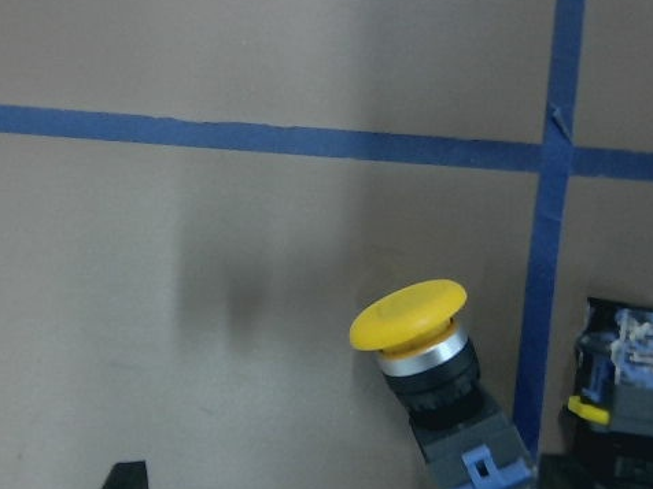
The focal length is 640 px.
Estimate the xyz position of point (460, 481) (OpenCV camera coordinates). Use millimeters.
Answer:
(40, 71, 192)

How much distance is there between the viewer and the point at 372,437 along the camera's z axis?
0.748 ft

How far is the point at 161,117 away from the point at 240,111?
1.12 inches

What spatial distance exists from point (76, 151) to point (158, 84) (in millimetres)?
38

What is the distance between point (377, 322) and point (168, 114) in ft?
0.341

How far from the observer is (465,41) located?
0.223 meters

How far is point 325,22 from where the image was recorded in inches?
8.75

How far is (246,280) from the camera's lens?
225mm

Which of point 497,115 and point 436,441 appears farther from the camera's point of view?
point 497,115

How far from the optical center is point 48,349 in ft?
0.738

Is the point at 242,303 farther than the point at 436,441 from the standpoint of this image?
Yes

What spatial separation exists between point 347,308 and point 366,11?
10.4 centimetres

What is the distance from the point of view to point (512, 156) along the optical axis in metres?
0.225

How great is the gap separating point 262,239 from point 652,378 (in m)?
0.131

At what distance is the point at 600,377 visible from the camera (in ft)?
0.688

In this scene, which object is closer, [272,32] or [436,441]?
[436,441]

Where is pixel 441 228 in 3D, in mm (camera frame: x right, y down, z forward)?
(40, -6, 225)

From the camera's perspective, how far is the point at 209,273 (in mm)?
225

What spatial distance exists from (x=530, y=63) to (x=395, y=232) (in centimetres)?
7.4

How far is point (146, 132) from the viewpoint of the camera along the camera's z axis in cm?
22.2

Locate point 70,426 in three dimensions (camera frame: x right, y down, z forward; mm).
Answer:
(-93, 66, 226)
